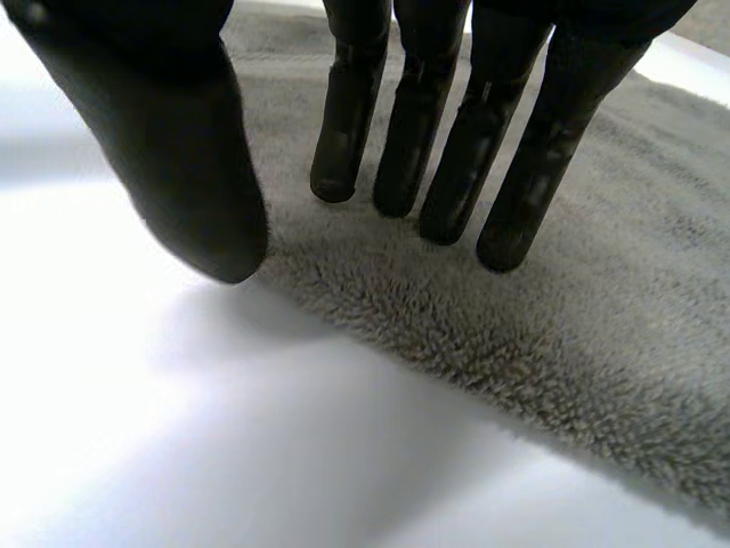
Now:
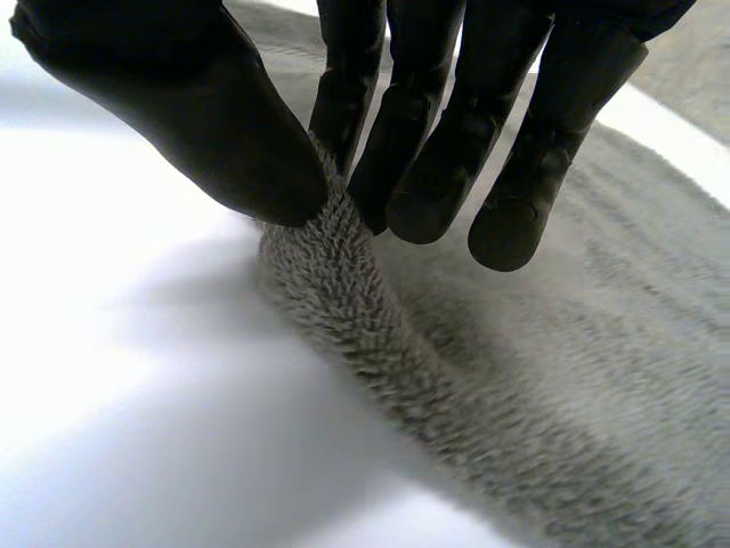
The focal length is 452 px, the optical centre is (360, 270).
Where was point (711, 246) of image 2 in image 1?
out of view
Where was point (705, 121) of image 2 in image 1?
out of view
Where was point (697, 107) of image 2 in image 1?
out of view
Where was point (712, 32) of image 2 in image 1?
out of view
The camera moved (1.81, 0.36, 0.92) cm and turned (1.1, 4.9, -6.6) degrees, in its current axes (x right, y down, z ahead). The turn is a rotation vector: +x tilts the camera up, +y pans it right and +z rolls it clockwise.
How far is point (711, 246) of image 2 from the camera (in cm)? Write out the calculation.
Match in image 1: out of view, so can't triangulate
Depth: about 24.5 cm
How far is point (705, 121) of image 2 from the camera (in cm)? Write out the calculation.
Match in image 1: out of view, so can't triangulate
Depth: about 65.9 cm
